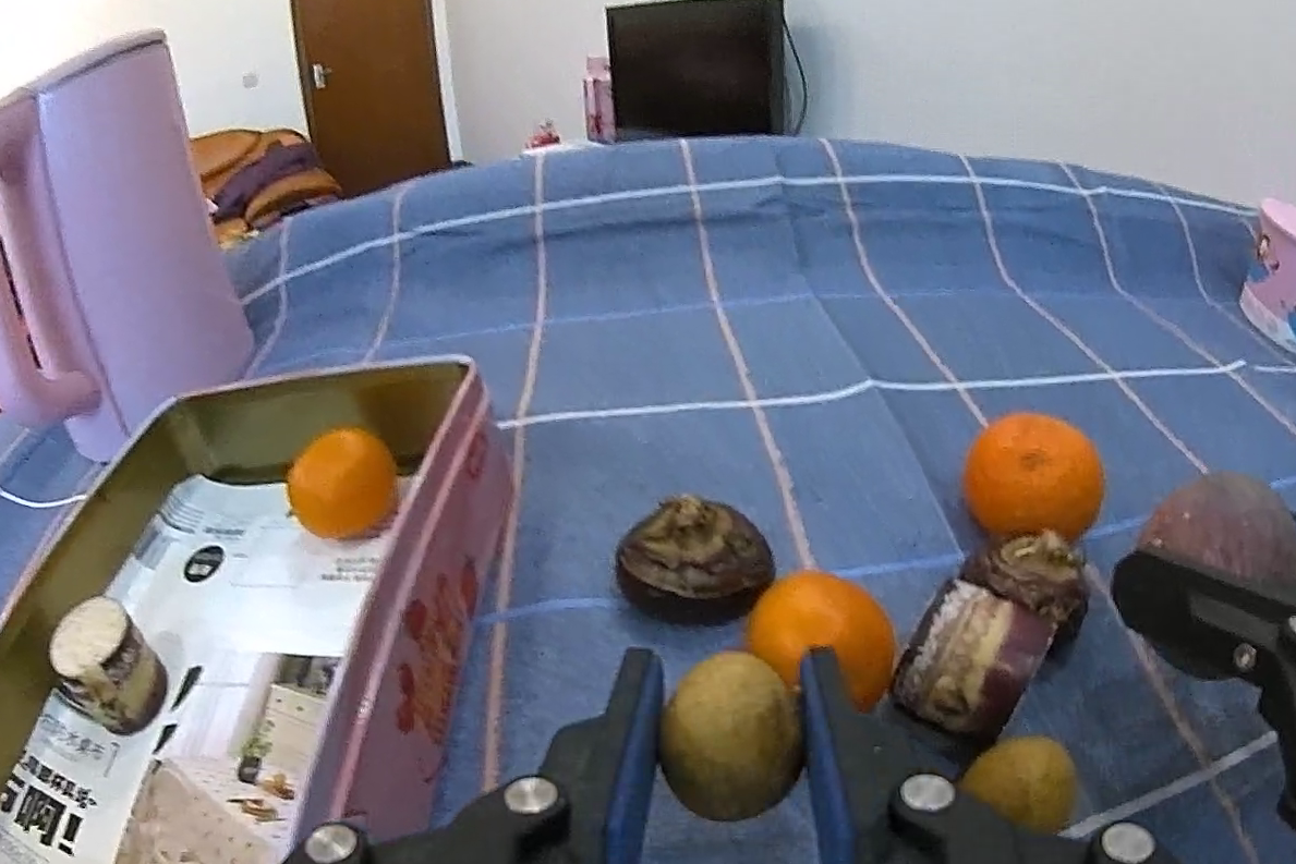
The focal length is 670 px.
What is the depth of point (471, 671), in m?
0.163
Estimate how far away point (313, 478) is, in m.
0.179
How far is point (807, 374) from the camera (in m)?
0.269
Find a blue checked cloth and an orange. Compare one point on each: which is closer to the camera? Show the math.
Blue checked cloth: at (787, 327), depth: about 30.2 cm
Orange: at (804, 612), depth: about 14.3 cm
Depths: 14.3 < 30.2
Closer to the camera: orange
